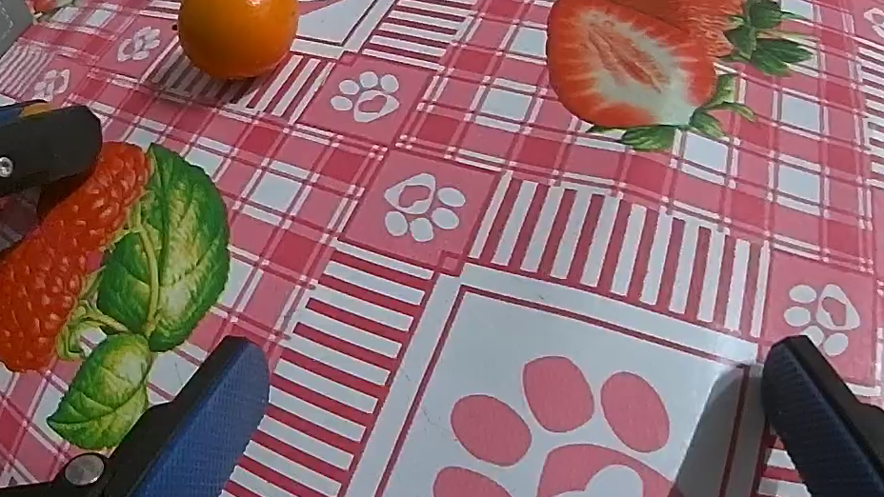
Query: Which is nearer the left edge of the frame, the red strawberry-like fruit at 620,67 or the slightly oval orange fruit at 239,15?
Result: the slightly oval orange fruit
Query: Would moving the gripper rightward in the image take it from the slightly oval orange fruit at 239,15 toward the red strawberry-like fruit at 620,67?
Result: yes
